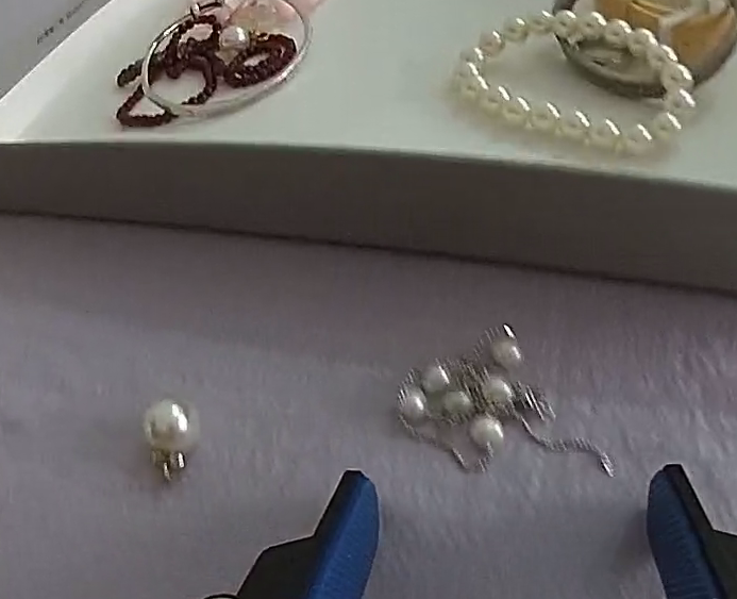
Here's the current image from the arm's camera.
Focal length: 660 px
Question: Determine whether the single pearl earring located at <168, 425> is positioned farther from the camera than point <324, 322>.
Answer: No

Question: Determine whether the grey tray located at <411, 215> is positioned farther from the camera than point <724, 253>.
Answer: Yes

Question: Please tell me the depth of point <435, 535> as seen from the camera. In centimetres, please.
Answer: 12.2 centimetres

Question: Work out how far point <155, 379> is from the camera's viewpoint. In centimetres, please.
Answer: 16.0 centimetres

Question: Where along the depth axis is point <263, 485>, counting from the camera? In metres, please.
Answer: 0.136 metres

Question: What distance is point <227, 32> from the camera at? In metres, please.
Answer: 0.252 metres

